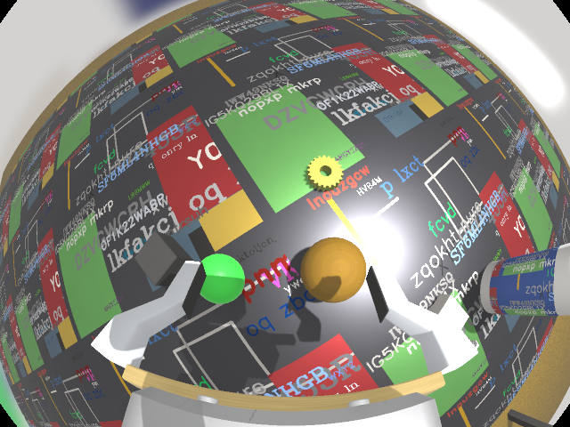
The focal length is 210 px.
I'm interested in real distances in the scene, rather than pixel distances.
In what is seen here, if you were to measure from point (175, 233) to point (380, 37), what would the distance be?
18.90 inches

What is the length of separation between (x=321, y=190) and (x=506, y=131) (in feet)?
1.334

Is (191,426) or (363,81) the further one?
(363,81)

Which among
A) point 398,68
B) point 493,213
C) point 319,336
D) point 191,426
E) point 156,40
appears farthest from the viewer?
point 156,40

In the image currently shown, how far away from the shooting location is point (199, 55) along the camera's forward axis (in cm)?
27.8

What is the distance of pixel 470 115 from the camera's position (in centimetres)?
22.8

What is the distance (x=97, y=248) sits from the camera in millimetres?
186

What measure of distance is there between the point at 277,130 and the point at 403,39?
386 mm

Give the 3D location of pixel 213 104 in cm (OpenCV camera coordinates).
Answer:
(-9.1, -13.8, 23.5)

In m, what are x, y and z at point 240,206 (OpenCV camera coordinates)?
(-0.041, -0.006, 0.194)

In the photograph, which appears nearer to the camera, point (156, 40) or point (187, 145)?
point (187, 145)

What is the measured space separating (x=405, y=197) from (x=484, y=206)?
13.0cm

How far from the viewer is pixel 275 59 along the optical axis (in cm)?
26.0

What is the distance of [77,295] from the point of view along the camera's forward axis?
16.8 centimetres

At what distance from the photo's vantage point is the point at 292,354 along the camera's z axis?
154mm

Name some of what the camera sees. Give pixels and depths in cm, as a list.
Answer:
- block [450,310]: 13.9 cm
- cube [161,259]: 14.8 cm
- gear [328,167]: 19.4 cm
- ball [333,269]: 12.8 cm

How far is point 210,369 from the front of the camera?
150 mm

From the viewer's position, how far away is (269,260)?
17.9 cm
